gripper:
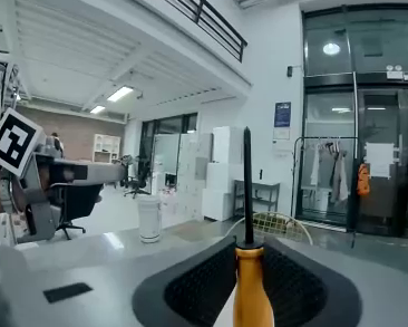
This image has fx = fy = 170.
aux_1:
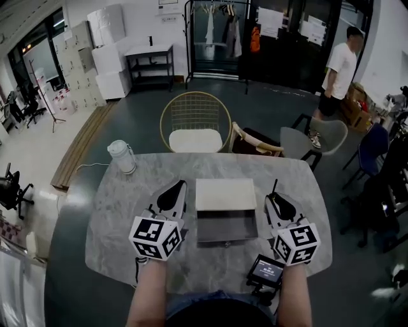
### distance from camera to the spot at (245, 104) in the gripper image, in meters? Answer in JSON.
{"estimate_m": 3.15}

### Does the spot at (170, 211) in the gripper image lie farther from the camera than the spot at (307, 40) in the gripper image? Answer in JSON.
{"estimate": true}

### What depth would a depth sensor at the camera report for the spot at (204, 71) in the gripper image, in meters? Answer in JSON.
{"estimate_m": 2.39}

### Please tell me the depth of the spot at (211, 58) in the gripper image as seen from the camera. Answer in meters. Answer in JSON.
{"estimate_m": 2.31}

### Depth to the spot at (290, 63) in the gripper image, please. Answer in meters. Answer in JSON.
{"estimate_m": 2.50}

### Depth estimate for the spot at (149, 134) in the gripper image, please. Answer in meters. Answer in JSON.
{"estimate_m": 6.20}

